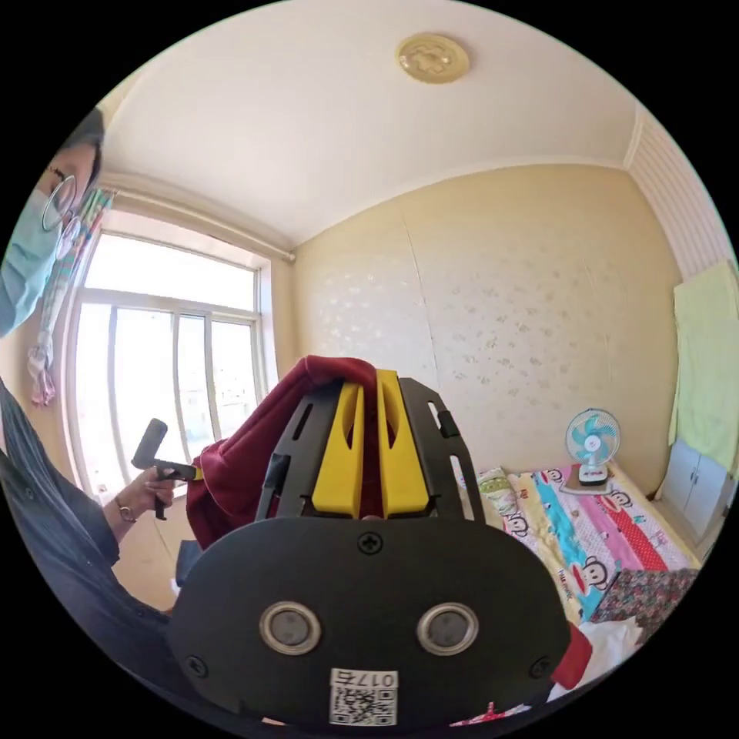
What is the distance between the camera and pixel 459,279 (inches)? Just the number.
60.8

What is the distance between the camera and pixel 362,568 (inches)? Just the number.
1.6

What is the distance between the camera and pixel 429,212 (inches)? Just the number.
63.8

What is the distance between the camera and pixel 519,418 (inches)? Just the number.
53.9

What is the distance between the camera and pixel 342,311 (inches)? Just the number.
82.6

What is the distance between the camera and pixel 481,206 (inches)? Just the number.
54.1

